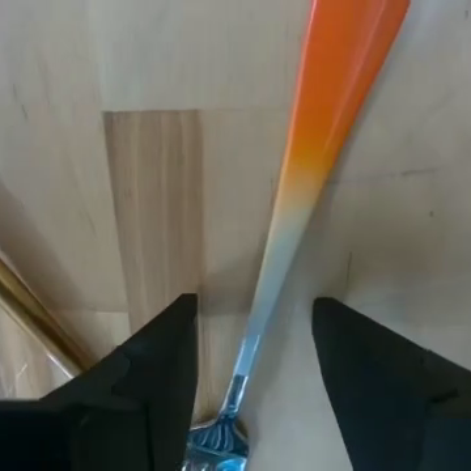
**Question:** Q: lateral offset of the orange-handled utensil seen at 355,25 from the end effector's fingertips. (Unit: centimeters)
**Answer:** Right by 1.4 centimetres

